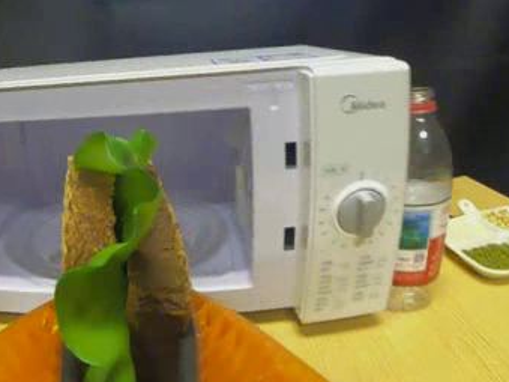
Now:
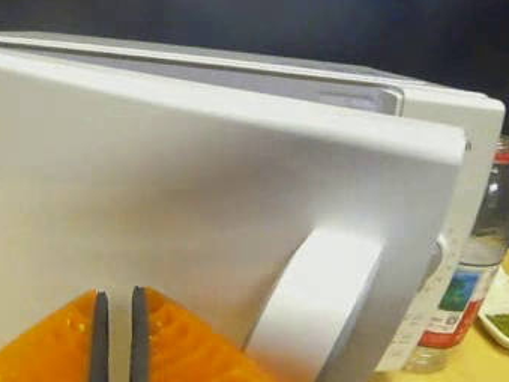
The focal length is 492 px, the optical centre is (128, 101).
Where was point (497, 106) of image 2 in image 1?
[402, 66]
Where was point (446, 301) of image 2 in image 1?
[406, 241]
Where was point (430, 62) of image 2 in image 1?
[357, 31]
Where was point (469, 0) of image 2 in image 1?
out of view
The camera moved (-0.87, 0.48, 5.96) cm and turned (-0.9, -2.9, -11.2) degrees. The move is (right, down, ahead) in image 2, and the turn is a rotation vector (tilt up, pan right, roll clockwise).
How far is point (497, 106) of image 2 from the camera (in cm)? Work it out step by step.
Match in image 1: (402, 66)
Lens distortion: too large to triangulate
Depth ≈ 22.0 cm
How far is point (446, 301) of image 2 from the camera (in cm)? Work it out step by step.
Match in image 1: (406, 241)
Lens distortion: too large to triangulate
Depth ≈ 25.8 cm
